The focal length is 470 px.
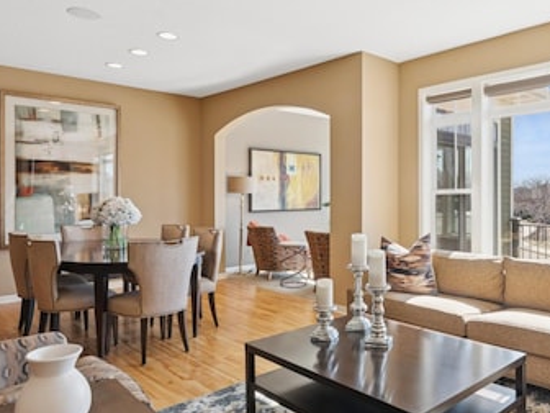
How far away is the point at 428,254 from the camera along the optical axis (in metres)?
3.77

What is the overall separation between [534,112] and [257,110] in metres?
3.47

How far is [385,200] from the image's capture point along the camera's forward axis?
4.90 metres

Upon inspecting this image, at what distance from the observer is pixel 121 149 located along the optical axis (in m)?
6.73

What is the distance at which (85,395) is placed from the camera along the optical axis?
159cm

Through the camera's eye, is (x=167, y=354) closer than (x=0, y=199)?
Yes

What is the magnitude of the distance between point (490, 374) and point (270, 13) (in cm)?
316

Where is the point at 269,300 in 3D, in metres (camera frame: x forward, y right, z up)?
(5.77, -0.03, -1.13)

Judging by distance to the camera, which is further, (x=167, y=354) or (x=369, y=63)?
(x=369, y=63)

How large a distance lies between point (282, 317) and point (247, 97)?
120 inches

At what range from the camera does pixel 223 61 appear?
5.37 metres

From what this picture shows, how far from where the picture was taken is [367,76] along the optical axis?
4.73 meters

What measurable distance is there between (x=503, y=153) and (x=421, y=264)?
1550 mm

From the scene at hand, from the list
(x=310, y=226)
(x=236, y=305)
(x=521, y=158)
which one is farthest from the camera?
(x=310, y=226)

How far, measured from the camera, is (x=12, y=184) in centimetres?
599

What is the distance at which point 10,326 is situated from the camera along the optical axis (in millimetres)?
5000

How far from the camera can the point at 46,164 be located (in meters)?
6.19

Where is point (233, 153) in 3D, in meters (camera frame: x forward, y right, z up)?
(8.08, -0.63, 0.89)

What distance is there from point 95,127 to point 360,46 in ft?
12.1

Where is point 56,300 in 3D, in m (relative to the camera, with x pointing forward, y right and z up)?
(4.03, -1.66, -0.73)

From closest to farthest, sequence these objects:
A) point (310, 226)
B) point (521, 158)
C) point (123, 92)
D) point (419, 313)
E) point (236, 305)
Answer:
point (419, 313)
point (521, 158)
point (236, 305)
point (123, 92)
point (310, 226)

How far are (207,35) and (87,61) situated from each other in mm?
1797

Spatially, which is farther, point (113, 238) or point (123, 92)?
point (123, 92)
